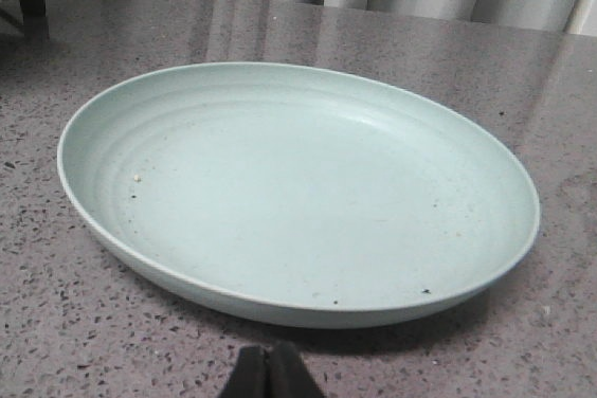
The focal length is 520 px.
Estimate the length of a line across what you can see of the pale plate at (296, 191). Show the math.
Real size ≈ 18.1 cm
Opposite edges: (57, 156), (536, 236)
Size in the image = √((536 − 57)² + (236 − 156)²) = 486 px
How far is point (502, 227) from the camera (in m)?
0.22
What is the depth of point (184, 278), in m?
0.15
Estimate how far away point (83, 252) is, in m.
0.20
